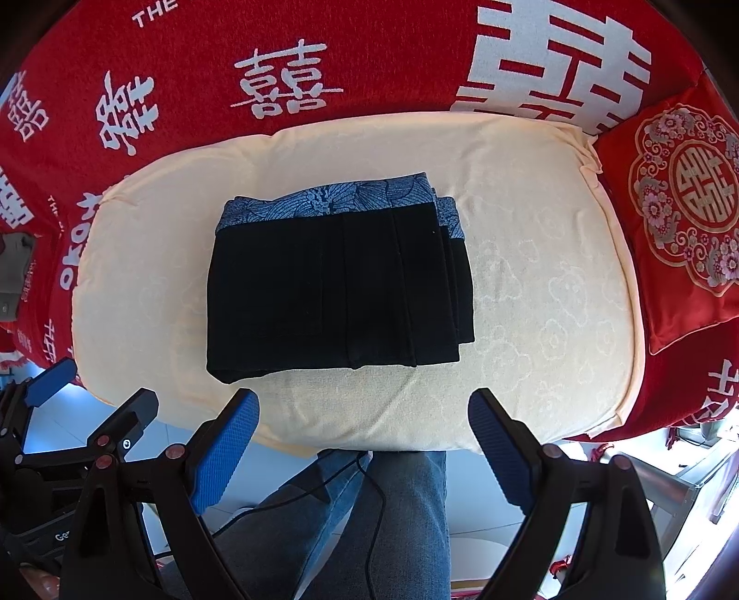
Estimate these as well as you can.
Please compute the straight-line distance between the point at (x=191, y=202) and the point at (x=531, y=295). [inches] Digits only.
22.1
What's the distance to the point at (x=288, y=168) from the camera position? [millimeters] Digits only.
405
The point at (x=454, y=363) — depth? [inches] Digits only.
12.8
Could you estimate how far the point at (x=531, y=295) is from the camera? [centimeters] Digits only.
31.9
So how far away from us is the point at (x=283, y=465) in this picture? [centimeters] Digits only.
86.9
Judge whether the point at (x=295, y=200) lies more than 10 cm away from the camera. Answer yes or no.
Yes
